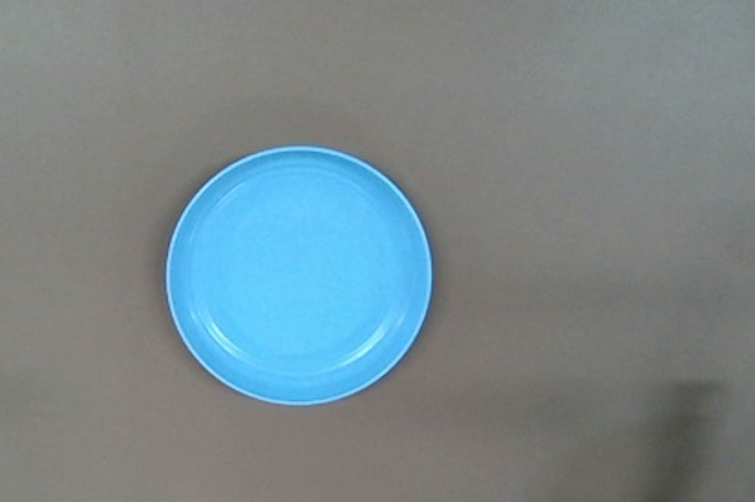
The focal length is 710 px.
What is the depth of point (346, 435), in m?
0.599
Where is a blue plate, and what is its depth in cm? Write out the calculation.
Pixel: (298, 263)
Opposite edges: (167, 275), (430, 275)
Size in the image = 430 − 167 = 263 px
Real size ≈ 19.9 cm
Distance = focal length × real size / size in the image = 710 × 19.9 / 263 = 53.7 cm
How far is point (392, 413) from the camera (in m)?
0.592
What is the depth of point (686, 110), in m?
0.513
